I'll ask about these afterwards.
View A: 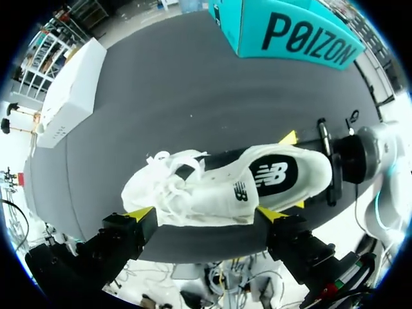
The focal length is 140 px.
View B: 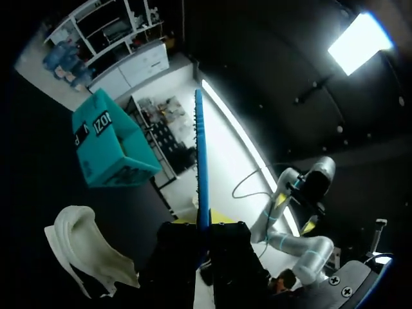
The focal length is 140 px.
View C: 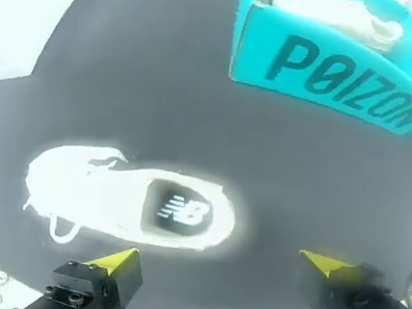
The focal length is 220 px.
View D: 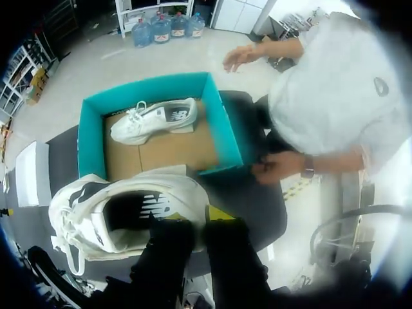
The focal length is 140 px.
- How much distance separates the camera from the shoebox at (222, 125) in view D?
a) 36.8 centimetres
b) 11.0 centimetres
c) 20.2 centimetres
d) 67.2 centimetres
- a
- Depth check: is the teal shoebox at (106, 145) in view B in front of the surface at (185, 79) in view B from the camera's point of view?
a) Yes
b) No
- a
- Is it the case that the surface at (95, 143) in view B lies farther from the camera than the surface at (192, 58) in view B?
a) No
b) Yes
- a
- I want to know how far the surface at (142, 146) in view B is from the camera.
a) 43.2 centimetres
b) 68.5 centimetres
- b
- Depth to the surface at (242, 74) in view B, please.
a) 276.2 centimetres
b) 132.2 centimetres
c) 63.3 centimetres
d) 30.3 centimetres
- a
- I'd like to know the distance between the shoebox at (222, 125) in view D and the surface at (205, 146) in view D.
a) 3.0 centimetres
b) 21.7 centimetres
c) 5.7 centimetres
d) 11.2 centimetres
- d
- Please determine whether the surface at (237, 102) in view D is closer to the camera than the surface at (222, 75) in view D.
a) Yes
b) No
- a
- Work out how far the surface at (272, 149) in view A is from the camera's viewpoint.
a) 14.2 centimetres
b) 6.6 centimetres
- a
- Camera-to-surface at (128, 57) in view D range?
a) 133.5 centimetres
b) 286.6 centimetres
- a
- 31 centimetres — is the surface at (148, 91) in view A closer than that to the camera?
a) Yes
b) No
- a
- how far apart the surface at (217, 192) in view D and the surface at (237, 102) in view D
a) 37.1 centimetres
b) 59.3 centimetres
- a
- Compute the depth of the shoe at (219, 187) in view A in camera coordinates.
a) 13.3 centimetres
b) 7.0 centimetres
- a
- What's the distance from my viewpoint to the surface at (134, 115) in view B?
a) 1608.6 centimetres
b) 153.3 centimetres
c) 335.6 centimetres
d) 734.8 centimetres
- c
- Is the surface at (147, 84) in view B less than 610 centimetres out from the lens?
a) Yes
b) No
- a
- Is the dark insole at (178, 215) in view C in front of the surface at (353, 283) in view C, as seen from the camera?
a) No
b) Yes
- a
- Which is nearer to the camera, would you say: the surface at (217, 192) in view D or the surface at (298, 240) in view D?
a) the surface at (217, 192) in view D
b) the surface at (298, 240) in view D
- a
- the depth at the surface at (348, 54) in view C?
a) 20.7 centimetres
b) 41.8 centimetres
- a
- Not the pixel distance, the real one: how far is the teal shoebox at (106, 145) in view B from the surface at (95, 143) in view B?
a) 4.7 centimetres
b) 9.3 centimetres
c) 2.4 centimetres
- a
